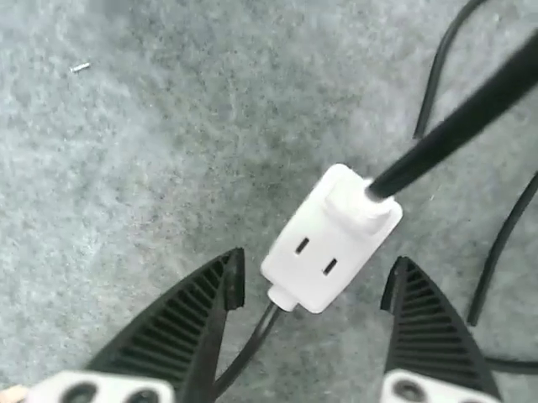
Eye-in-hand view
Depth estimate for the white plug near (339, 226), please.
4.6 in.
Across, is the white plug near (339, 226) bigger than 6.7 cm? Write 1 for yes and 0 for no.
0
